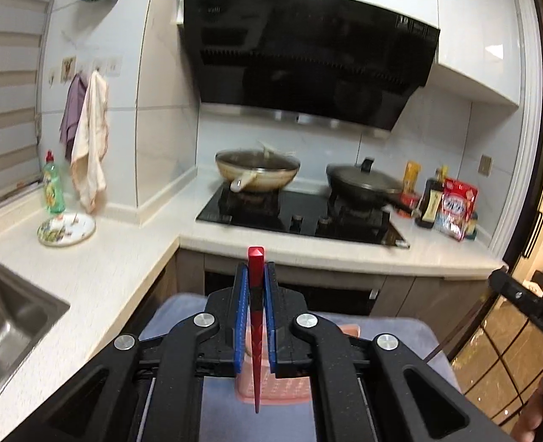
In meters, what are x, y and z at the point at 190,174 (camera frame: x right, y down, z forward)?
(-0.374, -0.213, 1.147)

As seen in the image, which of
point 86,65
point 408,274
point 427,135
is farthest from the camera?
point 427,135

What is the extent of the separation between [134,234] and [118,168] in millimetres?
207

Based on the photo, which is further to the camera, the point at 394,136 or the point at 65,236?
the point at 394,136

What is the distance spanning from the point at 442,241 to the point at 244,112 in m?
1.038

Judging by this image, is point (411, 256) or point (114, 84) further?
point (411, 256)

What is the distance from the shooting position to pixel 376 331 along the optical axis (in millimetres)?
563

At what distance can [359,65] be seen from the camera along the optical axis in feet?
2.422

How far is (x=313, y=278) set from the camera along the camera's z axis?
31.11 inches

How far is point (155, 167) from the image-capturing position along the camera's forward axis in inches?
31.47

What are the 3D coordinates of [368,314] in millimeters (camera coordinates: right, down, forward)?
(356, 343, 861)

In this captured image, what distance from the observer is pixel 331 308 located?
84.9 cm

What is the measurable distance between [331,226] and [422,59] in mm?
700

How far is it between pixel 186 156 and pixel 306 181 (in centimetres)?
58.2

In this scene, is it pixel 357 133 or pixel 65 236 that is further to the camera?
pixel 357 133

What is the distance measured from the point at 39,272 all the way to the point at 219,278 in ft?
1.803

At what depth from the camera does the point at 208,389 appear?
0.380m

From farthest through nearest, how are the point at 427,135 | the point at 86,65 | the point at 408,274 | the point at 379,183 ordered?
the point at 427,135 → the point at 379,183 → the point at 408,274 → the point at 86,65

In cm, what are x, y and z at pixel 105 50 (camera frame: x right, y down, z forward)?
(-47.9, -48.8, 51.8)

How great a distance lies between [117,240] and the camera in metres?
0.642

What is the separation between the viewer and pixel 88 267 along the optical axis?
20.25 inches

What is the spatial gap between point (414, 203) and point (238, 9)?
1.076 metres

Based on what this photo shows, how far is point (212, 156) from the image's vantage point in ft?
4.042
